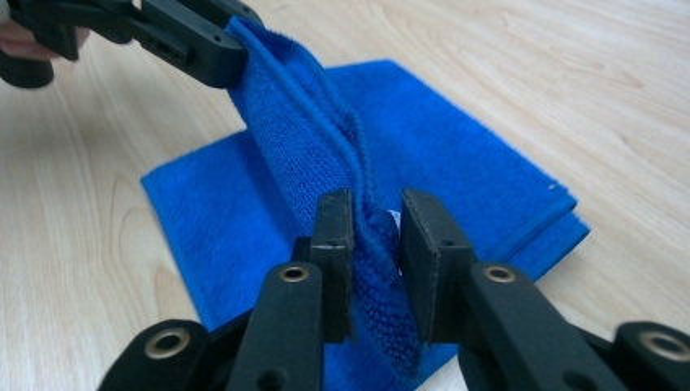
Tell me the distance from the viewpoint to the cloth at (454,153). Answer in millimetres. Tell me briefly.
167 millimeters.
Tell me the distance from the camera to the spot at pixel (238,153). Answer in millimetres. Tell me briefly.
Approximately 182 millimeters.
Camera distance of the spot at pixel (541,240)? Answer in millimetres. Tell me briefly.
Around 136 millimeters.
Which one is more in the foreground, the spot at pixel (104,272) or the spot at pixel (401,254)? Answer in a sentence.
It looks like the spot at pixel (401,254) is nearer.
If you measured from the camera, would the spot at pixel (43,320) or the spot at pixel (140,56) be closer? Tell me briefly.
The spot at pixel (43,320), I think.
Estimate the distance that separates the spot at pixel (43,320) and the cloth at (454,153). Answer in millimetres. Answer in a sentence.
My estimate is 197 millimeters.
